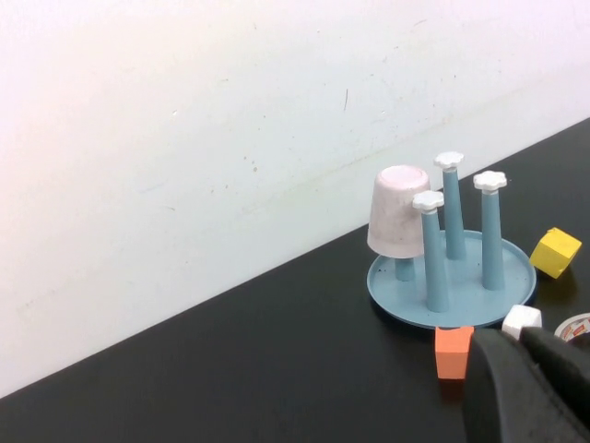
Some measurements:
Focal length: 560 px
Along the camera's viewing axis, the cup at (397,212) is 63.3 cm out.
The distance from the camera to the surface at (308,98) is 72.1 cm.
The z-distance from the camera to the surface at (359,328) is 63.6 cm.
